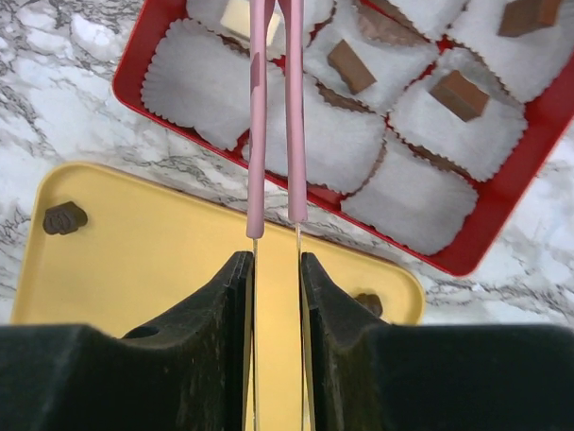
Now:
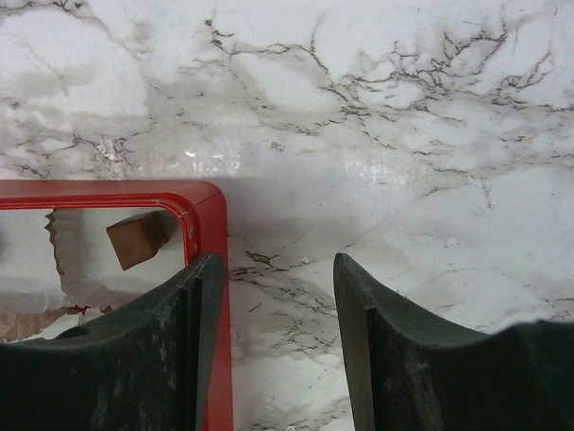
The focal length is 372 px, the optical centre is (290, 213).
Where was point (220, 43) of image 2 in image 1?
out of view
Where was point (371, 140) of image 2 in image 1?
out of view
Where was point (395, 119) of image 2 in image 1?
out of view
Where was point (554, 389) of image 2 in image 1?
on the gripper
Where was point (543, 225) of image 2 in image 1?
out of view
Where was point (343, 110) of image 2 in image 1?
out of view
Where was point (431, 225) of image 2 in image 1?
out of view
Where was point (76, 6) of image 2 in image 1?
out of view
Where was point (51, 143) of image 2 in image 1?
out of view
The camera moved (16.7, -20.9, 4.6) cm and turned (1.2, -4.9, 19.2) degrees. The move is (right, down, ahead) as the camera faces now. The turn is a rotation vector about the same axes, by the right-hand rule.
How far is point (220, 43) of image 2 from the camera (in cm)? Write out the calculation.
Same point in image 1: out of view, so can't triangulate
Estimated depth ≈ 18.5 cm
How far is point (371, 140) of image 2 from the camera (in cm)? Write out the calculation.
Same point in image 1: out of view, so can't triangulate
Estimated depth ≈ 19.2 cm
